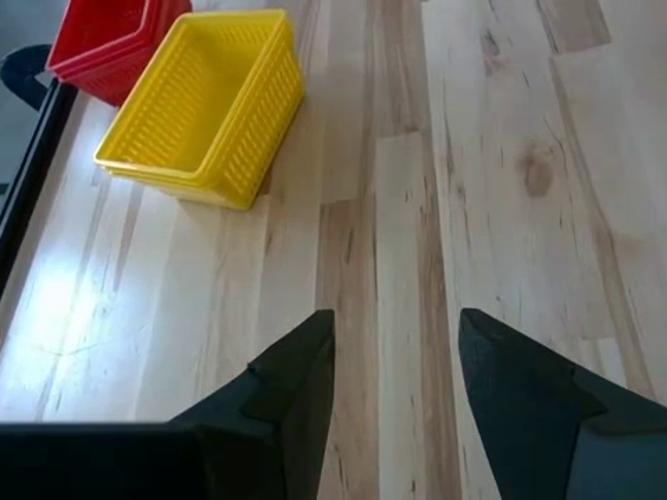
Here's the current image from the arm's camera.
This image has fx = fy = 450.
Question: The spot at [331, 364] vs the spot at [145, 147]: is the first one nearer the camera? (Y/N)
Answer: Y

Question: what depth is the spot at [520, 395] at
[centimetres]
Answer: 7.3

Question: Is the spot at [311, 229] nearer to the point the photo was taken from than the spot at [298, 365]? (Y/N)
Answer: N

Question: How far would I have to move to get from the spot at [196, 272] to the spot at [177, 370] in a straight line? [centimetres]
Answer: 7.7

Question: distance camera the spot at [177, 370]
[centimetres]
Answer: 33.0

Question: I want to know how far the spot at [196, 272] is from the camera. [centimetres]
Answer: 36.4

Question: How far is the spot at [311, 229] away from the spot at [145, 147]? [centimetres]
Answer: 16.5

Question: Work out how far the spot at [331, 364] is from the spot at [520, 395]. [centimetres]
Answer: 3.7

